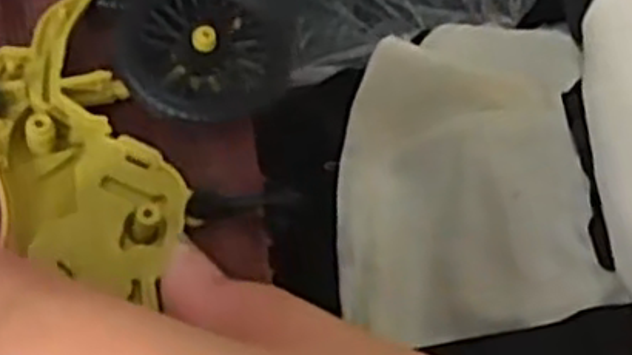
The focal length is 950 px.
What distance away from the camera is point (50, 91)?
198 mm

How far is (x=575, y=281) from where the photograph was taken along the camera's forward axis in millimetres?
306

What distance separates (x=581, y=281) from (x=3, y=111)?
18.9cm

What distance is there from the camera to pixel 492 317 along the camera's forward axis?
12.41 inches

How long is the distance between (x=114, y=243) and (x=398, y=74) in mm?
206

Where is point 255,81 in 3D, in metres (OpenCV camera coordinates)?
(-0.014, -0.021, 0.211)

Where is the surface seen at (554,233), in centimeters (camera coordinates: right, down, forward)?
(7.5, 1.8, 31.6)

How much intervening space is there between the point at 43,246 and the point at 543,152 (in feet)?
0.667

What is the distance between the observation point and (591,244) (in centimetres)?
30.7

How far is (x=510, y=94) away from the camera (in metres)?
0.358

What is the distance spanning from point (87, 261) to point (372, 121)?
20.8 cm

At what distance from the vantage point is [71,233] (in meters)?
0.186

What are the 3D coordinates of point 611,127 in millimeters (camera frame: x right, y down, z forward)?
(84, -14, 286)

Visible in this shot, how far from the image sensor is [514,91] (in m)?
0.359

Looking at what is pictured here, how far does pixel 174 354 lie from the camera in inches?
4.89

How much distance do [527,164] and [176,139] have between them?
163 millimetres

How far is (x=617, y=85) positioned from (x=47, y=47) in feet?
0.575

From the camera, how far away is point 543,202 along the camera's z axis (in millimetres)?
324
